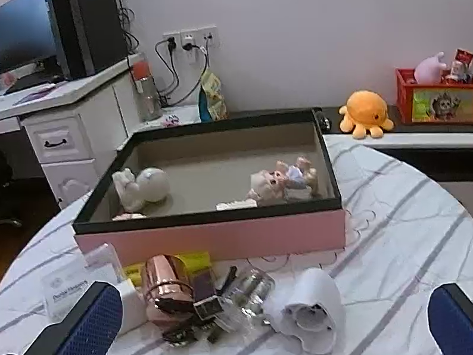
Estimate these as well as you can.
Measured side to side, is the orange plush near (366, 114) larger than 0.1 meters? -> yes
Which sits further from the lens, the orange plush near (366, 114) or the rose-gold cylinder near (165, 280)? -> orange plush
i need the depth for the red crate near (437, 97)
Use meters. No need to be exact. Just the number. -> 1.2
